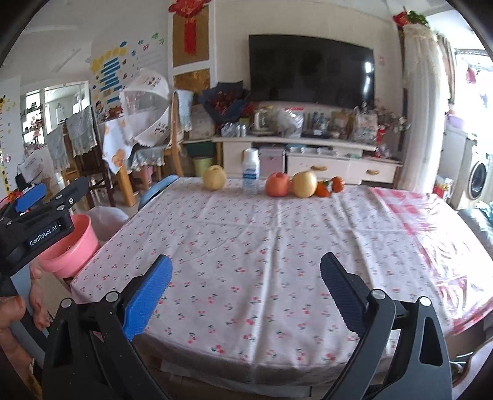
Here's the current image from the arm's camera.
Tell me how wide the yellow pear is. -> about 8.0 cm
Looking at this photo, what's the depth of the plastic bottle? -> about 55.8 cm
How far does the red apple lie from the point of view of this shot? -> about 54.5 cm
If you measured straight from the red apple located at (278,184) to the yellow pear located at (214,177) with a ruler, what would you get? -> about 20.2 cm
